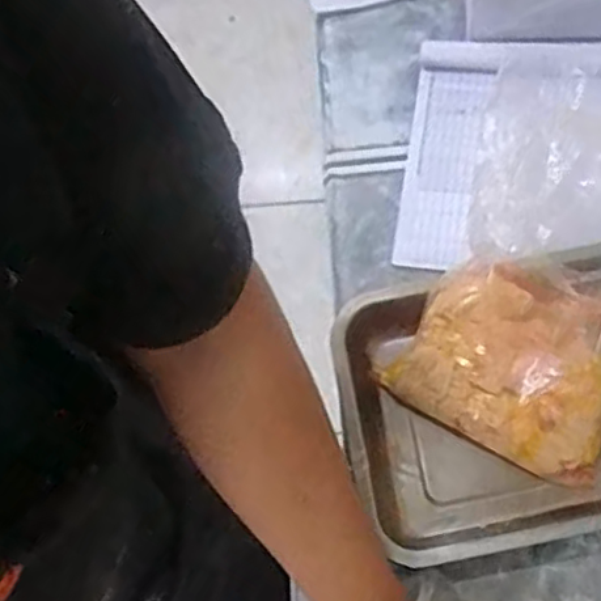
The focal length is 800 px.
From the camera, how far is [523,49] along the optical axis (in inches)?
28.21

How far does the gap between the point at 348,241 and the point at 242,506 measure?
1.021 ft

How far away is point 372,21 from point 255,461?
20.32 inches

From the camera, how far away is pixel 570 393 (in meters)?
0.546

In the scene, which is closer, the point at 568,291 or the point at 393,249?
the point at 568,291

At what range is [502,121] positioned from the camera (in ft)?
2.082

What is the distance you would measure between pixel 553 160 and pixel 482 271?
10.6 cm

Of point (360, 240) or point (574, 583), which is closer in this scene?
point (574, 583)

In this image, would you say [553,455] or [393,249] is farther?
[393,249]

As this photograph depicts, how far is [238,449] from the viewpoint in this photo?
0.431 meters

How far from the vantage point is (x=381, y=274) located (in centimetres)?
67.7

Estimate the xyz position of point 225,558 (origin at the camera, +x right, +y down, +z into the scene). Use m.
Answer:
(-0.069, 0.241, 0.745)

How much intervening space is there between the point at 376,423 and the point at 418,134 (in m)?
0.271

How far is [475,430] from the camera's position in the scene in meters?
0.576

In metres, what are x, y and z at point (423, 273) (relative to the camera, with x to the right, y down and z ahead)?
(0.104, -0.022, 0.666)

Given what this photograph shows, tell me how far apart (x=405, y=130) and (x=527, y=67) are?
0.120m

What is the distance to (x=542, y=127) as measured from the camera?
636 mm

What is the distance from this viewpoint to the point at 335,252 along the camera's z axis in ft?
2.329

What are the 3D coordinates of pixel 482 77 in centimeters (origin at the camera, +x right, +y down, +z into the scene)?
(16.3, -19.6, 71.5)

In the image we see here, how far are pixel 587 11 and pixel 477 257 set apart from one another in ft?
0.864

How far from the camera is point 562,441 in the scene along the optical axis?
1.800ft
